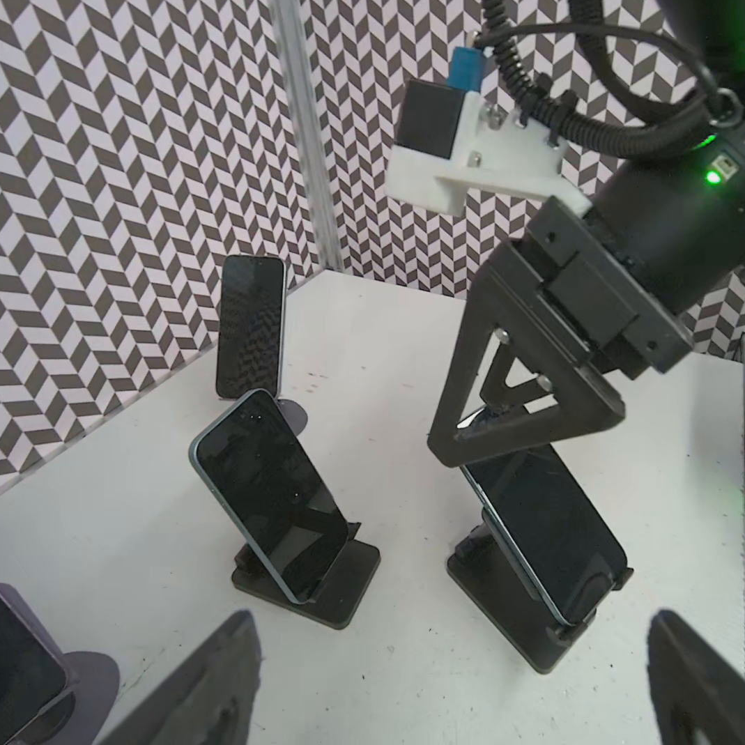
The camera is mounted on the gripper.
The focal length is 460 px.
Only counting the approach direction, the black phone stand at (x=340, y=592) is forward of the fingertip plane by 21.0 cm.
The side offset from the fingertips to the black phone stand at (x=340, y=592) works out to 8.2 cm to the left.
